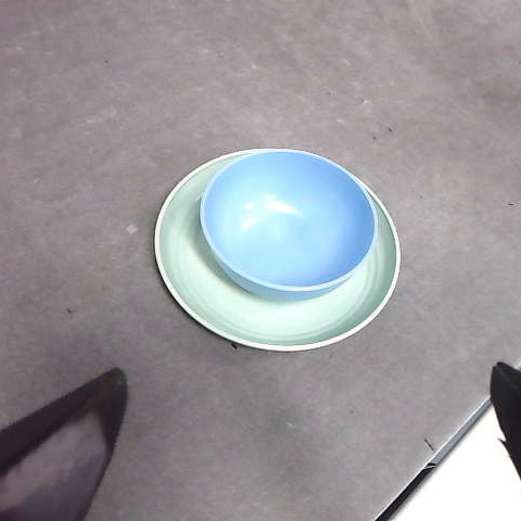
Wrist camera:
**which direction should the gripper slide sideways so it gets farther from the blue bowl at pixel (289,221)?**
Right

**To get the green plate at pixel (281,319) onto the blue bowl at pixel (289,221), is the required image direction down or up?**
Up

**Seen in this image, does the gripper lie right or left of the green plate at pixel (281,319)?**
Right

